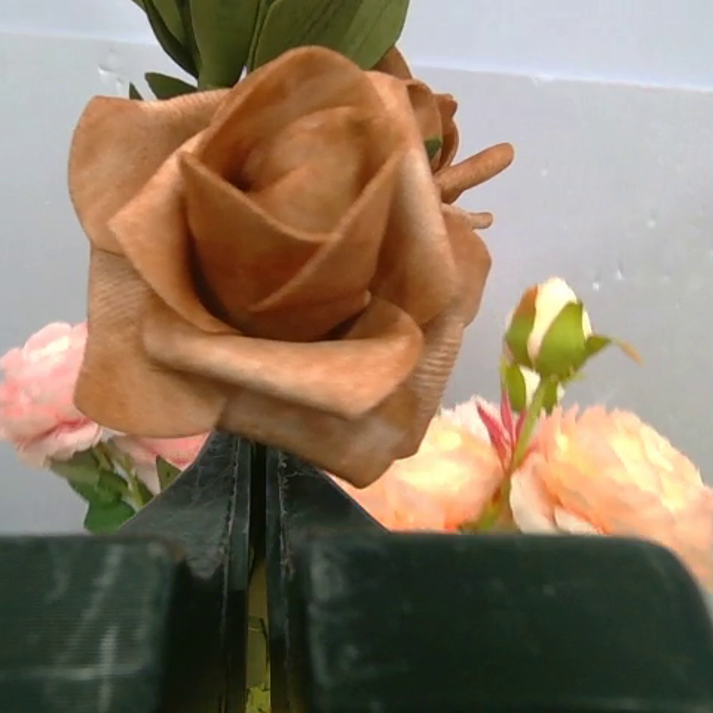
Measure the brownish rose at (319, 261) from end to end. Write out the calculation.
True span ≈ 5.7 cm
Endpoints: (75, 205), (479, 299)
Span in the image = sqrt((479 - 75)^2 + (299 - 205)^2) = 415 px
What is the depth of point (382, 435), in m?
0.088
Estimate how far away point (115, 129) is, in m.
0.085
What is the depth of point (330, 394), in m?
0.077
